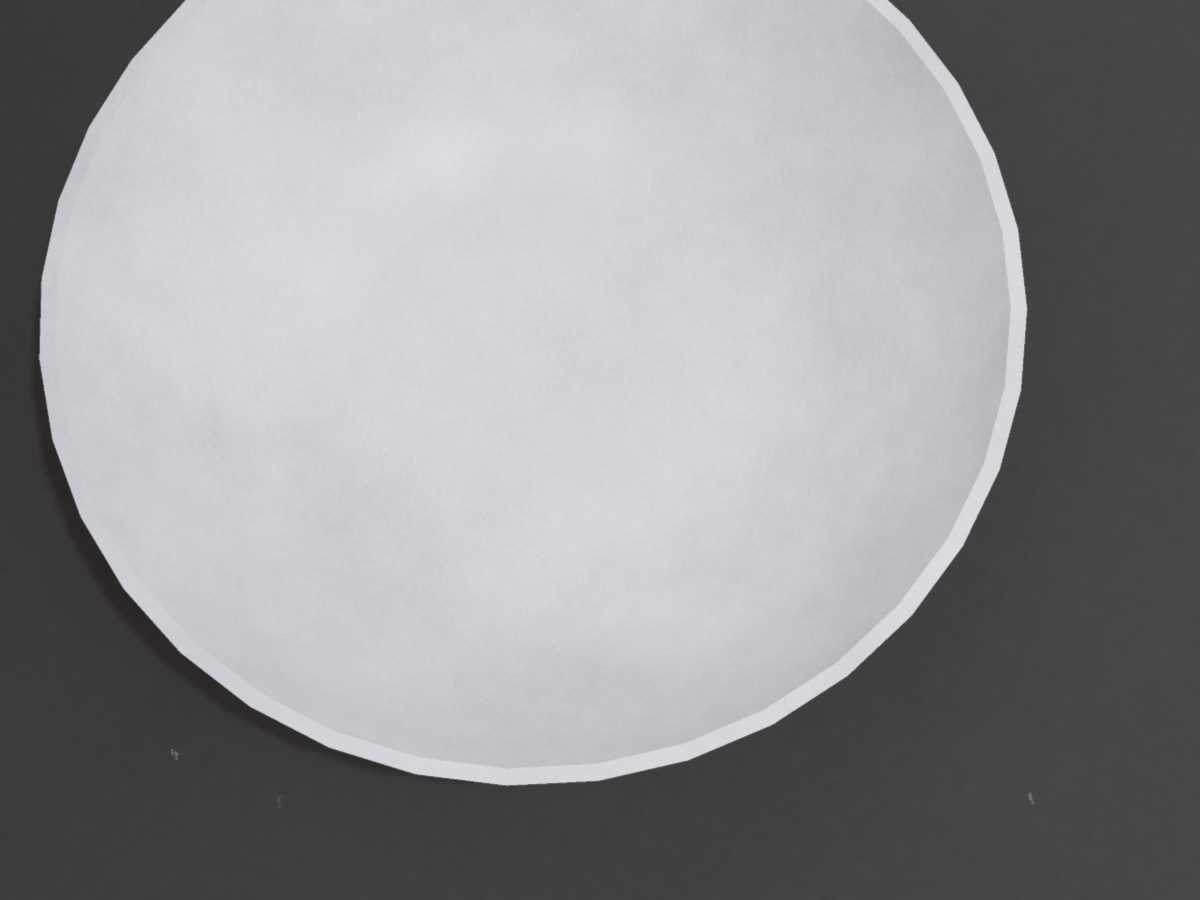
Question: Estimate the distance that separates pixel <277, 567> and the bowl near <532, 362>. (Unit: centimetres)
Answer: 6.9 cm.

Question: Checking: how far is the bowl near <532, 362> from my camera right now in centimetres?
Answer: 47.1 cm.

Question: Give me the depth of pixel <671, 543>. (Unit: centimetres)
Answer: 45.8 cm.

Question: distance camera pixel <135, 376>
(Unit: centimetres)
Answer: 44.7 cm.

